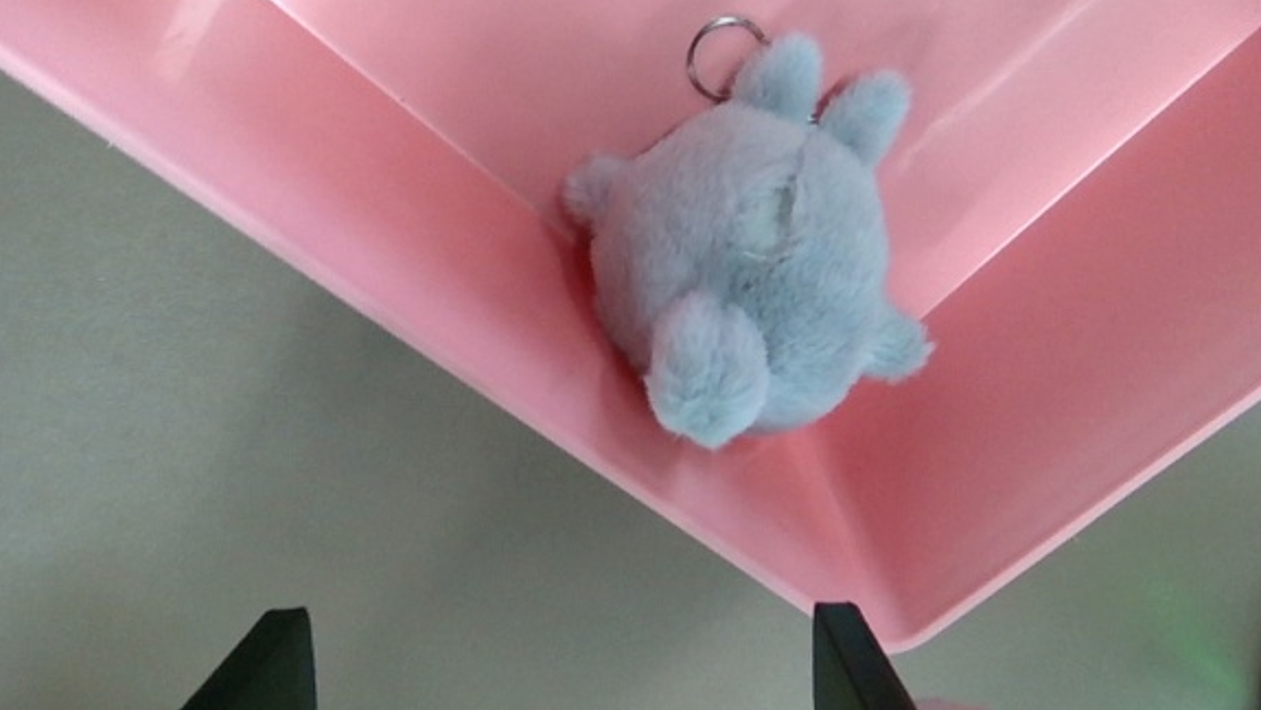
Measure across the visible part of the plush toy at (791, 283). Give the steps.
True size: about 8.7 cm
Edge pixels: (710, 109), (844, 395)
Size in the image = sqrt((844 - 710)^2 + (395 - 109)^2) = 316 px
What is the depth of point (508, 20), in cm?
24.5
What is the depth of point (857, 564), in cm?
26.3
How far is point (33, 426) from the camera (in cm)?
29.0
